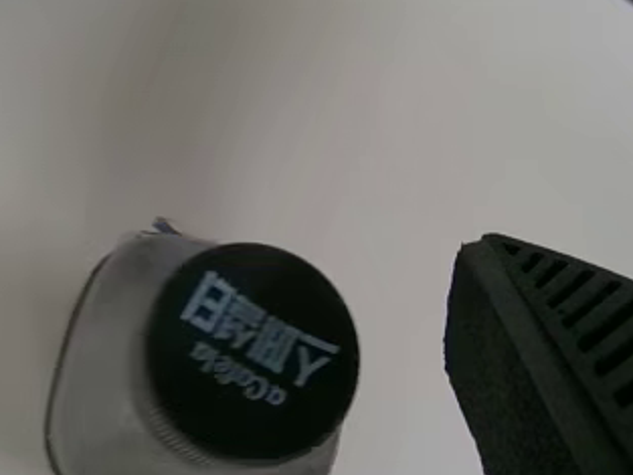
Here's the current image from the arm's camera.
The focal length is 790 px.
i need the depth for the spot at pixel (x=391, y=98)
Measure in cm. 35.1 cm
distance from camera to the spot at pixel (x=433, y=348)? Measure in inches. 12.8 in
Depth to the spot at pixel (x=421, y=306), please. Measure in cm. 32.7 cm
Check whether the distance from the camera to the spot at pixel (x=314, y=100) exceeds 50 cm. no
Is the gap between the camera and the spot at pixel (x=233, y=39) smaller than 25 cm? no
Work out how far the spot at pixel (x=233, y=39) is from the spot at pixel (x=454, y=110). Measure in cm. 10.3 cm
